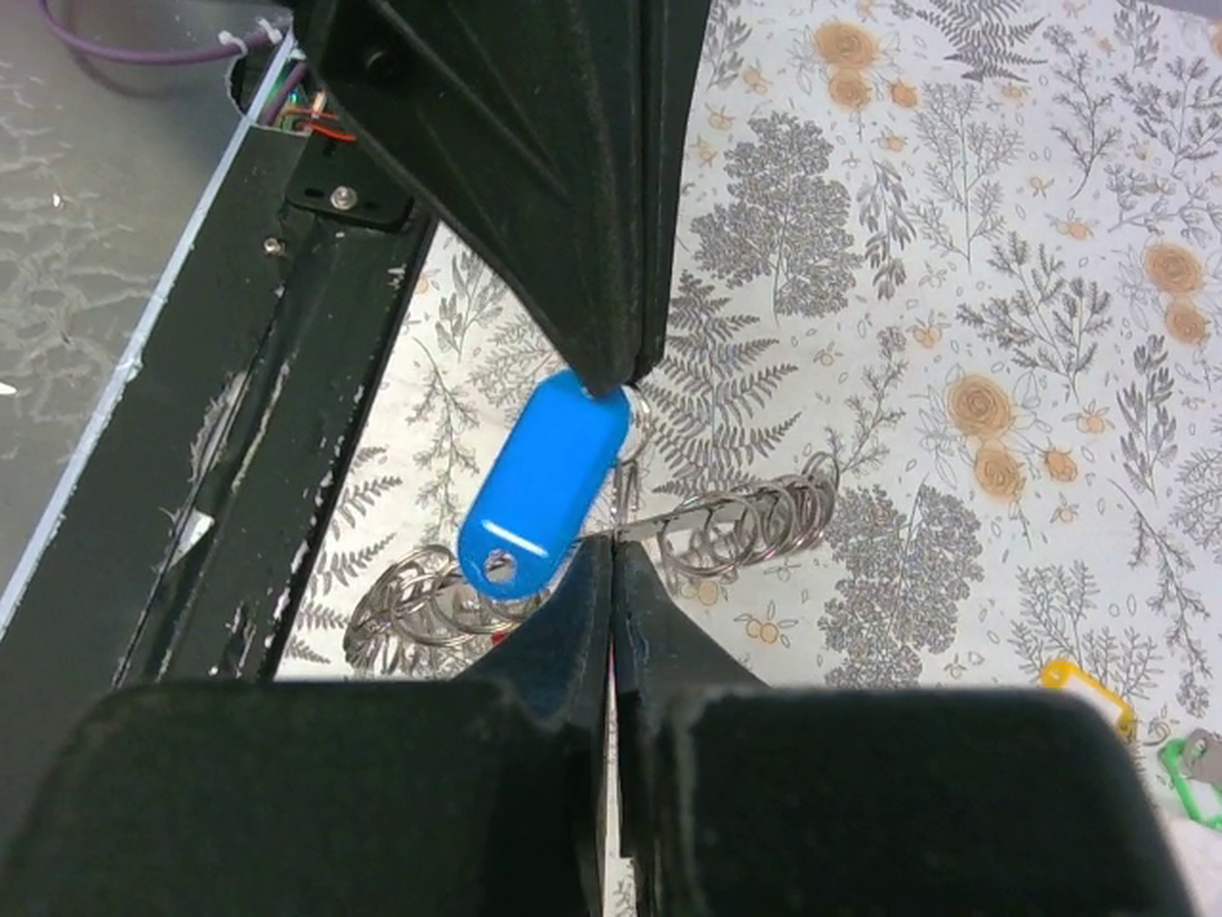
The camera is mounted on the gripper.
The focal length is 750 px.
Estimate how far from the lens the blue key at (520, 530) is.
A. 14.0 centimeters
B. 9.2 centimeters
A. 14.0 centimeters

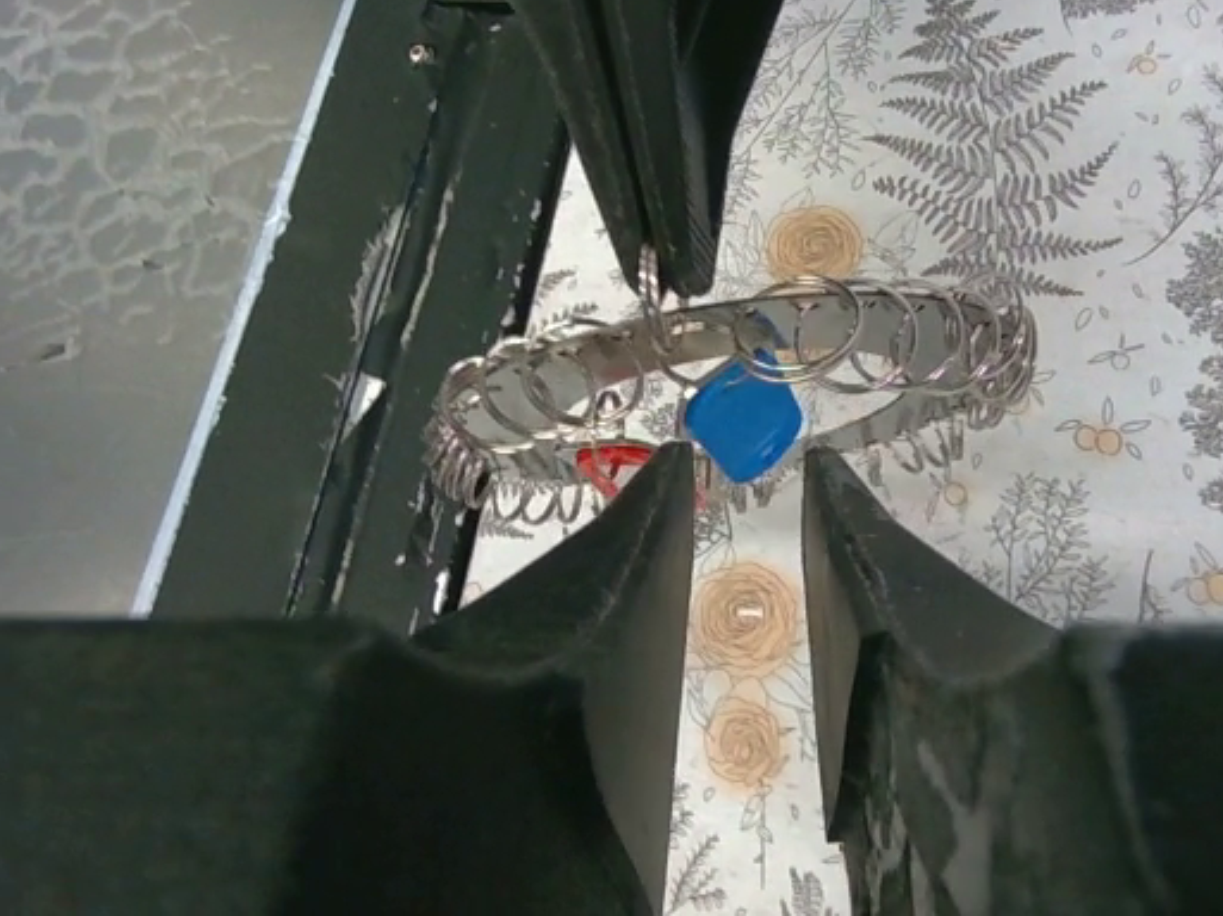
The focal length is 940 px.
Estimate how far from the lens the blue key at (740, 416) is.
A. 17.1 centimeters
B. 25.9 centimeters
A. 17.1 centimeters

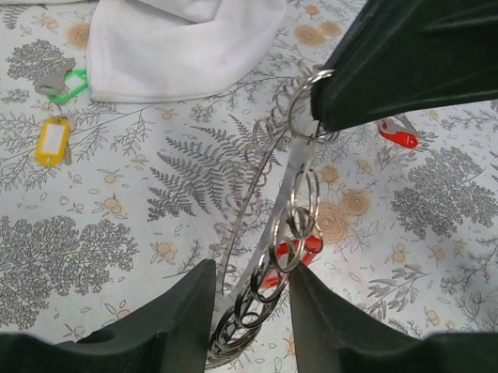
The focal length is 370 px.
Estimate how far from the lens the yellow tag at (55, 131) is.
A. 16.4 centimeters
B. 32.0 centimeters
B. 32.0 centimeters

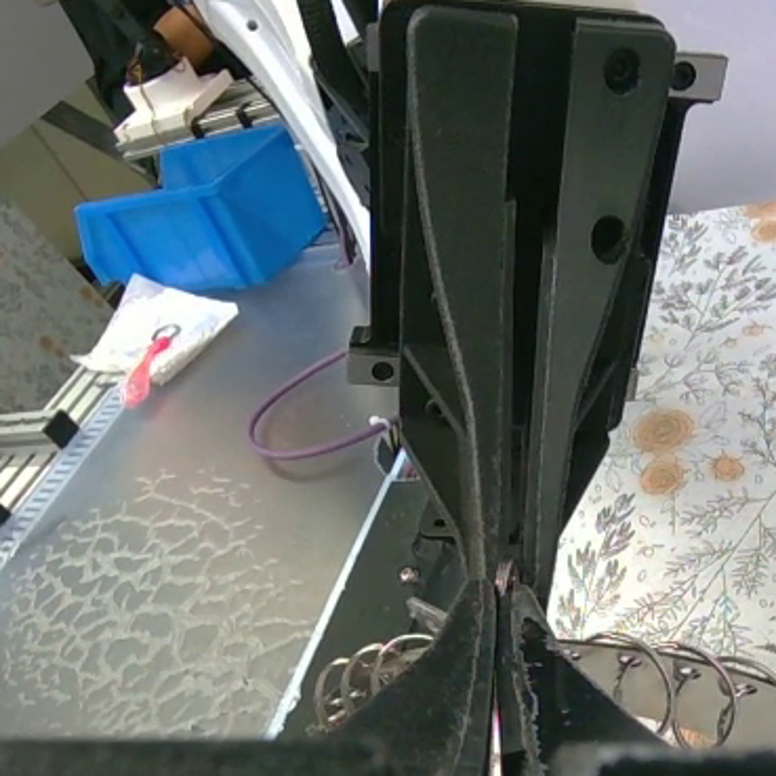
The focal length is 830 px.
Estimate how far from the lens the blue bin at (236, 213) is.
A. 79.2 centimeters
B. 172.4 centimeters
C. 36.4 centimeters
A. 79.2 centimeters

